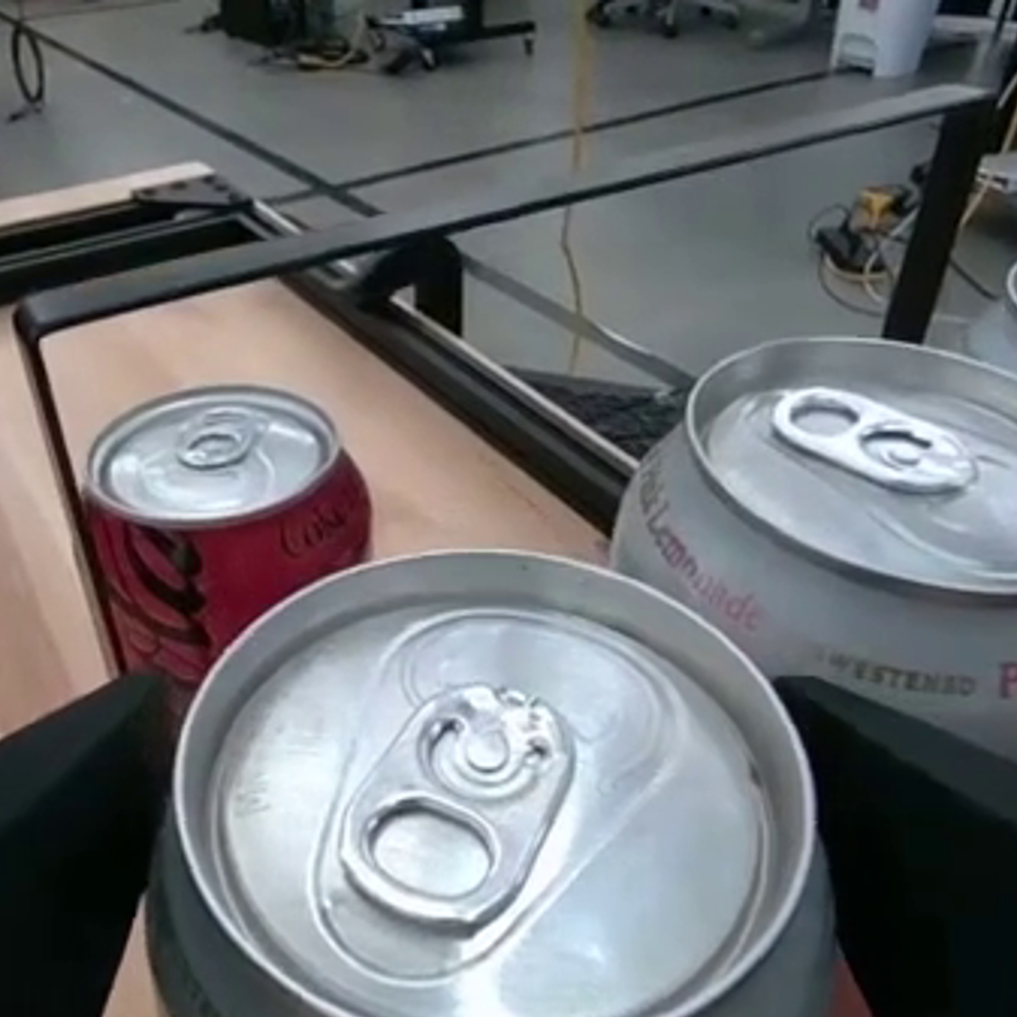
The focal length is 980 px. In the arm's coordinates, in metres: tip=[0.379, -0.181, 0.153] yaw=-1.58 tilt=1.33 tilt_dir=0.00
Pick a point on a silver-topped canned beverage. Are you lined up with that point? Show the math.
Silver-topped canned beverage: pixel (481, 798)
Going straight down, the gripper lands at: (481, 713)
Error right in the picture ≈ -0.002 m
Error up in the picture ≈ -0.021 m
Picture right, in the arm's axes = (cos(yaw), sin(yaw)) = (cos(-1.58), sin(-1.58)) = (-0.009, -1.000)
Picture up, in the arm's axes = (-sin(yaw), cos(yaw)) = (1.000, -0.009)
Move = error right · picture right + error up · picture up = -0.002 · (-0.009, -1.000) + (-0.021) · (1.000, -0.009) = (-0.021, 0.002) m
New position = tip + move = (0.379, -0.181) + (-0.021, 0.002) = (0.358, -0.179) m
Length of the move = √((-0.021)² + 0.002²) = 0.021 m
Lined up (within 0.02 m)? 0.021 ≥ 0.02, so no
